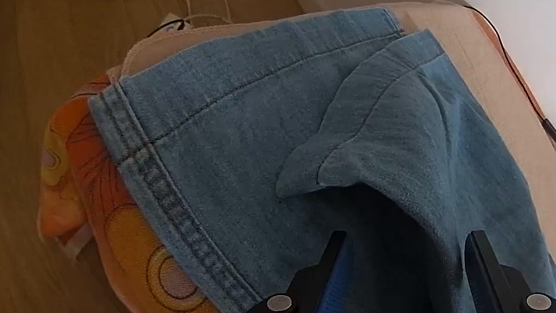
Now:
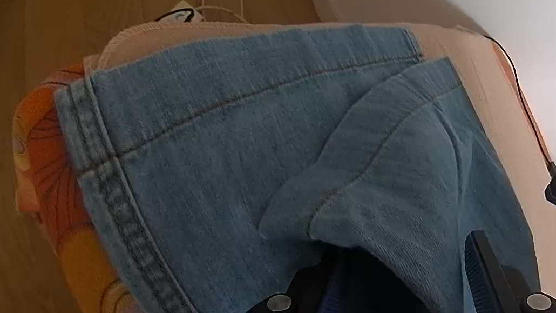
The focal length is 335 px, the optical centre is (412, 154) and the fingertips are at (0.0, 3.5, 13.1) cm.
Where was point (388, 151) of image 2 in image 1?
[377, 111]
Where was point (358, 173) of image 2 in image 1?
[355, 132]
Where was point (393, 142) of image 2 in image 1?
[382, 104]
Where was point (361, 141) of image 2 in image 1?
[354, 107]
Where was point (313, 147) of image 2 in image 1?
[314, 119]
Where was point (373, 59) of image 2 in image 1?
[358, 39]
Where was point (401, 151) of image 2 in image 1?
[389, 110]
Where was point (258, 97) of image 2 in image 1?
[262, 82]
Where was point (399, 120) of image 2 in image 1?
[385, 86]
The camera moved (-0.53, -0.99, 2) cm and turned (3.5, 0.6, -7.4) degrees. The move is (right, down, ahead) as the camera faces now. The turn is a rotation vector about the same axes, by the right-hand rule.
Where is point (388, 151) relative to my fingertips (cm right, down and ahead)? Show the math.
Match in image 1: (377, 111)
Lens distortion: small
With the camera's turn undone = (377, 111) rotated by (-3.5, -0.6, 7.4) degrees = (378, 127)
Parallax in y = 127 - 151 = -24 px
Pixels from centre = 127 - 154 = -27 px
Depth = (focal length * move down - pixels from centre * move ahead) / parallax = (335 * (-0.99) - (-27) * 2) / (-24) = (-331.65 - (-54)) / (-24) = -277.65 / (-24) = 11.6 cm
Right of the camera = (x - centre x) * depth / focal length = (388 - 412) * 11.6 / 335 = -0.8 cm
Down from the camera = (y - centre y) * depth / focal length = (151 - 154) * 11.6 / 335 = -0.1 cm
From the fingertips = (right, down, depth) - fingertips = (-0.8, -0.1, 11.6) - (0.0, 3.5, 13.1) = (-0.8, -3.6, -1.5) cm
Between the fingers? no
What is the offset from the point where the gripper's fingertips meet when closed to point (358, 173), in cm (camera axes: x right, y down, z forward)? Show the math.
Match in image 1: (355, 132)
Lens distortion: small
With the camera's turn undone = (355, 132) rotated by (-3.5, -0.6, 7.4) degrees = (354, 145)
Parallax in y = 145 - 173 = -28 px
Pixels from centre = 145 - 154 = -9 px
Depth = (focal length * move down - pixels from centre * move ahead) / parallax = (335 * (-0.99) - (-9) * 2) / (-28) = (-331.65 - (-18)) / (-28) = -313.65 / (-28) = 11.2 cm
Right of the camera = (x - centre x) * depth / focal length = (358 - 412) * 11.2 / 335 = -1.8 cm
Down from the camera = (y - centre y) * depth / focal length = (173 - 154) * 11.2 / 335 = 0.6 cm
From the fingertips = (right, down, depth) - fingertips = (-1.8, 0.6, 11.2) - (0.0, 3.5, 13.1) = (-1.8, -2.9, -1.9) cm
Between the fingers? no
